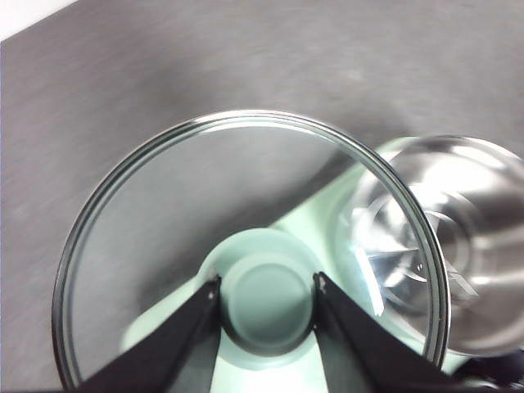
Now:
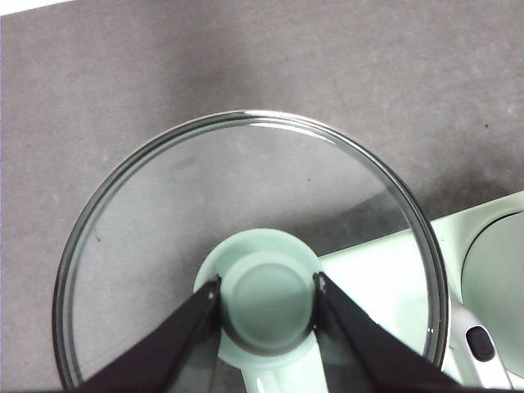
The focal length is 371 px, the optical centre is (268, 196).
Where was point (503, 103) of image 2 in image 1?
[347, 71]
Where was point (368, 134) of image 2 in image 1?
[225, 141]
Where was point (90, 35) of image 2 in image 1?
out of view
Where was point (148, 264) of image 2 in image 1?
[33, 340]
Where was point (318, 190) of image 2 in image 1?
[189, 211]
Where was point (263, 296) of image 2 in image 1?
moved
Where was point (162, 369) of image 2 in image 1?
on the gripper
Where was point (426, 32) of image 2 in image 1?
[257, 24]
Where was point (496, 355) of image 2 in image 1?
hidden
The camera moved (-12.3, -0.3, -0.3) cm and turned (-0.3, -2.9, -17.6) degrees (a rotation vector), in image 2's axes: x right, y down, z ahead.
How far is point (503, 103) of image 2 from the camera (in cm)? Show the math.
In image 1: (347, 71)
Lens distortion: small
Corrected for the turn = (347, 71) rotated by (0.3, 2.9, 17.6) degrees = (402, 100)
Parallax in x = 402 − 503 = -101 px
Pixels from centre = 402 − 268 = 134 px
Depth = (focal length × move right − pixels from centre × move ahead) ÷ parallax = (371 × (-12.3) − 134 × (-0.3)) ÷ (-101) = (-4563.3 − (-40.2)) ÷ (-101) = -4523.1 ÷ (-101) = 44.8 cm
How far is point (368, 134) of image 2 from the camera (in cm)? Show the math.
In image 1: (225, 141)
Lens distortion: small
Corrected for the turn = (225, 141) rotated by (0.3, 2.9, 17.6) degrees = (262, 132)
Parallax in x = 262 − 368 = -106 px
Pixels from centre = 262 − 268 = -6 px
Depth = (focal length × move right − pixels from centre × move ahead) ÷ parallax = (371 × (-12.3) − (-6) × (-0.3)) ÷ (-106) = (-4563.3 − 1.8) ÷ (-106) = -4565.1 ÷ (-106) = 43.1 cm
